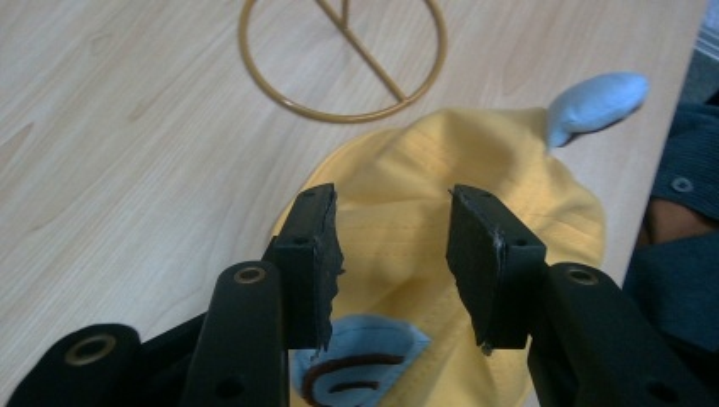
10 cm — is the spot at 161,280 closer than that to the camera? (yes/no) No.
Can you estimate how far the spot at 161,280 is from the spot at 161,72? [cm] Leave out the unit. 15.1
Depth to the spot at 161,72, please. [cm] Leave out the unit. 26.8
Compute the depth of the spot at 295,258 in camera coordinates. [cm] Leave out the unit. 7.6
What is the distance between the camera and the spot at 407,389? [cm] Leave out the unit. 12.7
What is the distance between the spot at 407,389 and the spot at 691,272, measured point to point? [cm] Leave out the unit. 25.4
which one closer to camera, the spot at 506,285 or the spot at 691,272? spot at 506,285
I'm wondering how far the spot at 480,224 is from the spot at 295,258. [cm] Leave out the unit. 4.2
